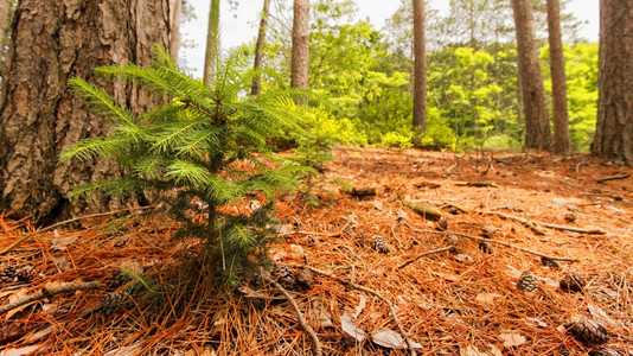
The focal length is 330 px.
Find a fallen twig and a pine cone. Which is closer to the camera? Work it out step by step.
Fallen twig: at (493, 241), depth: about 56.2 cm
Pine cone: at (587, 331), depth: about 36.1 cm
Depths: 36.1 < 56.2
Answer: pine cone
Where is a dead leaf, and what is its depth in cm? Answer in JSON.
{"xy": [391, 339], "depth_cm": 35.5}
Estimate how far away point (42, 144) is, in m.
0.503
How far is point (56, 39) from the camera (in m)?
0.499
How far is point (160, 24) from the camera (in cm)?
56.7
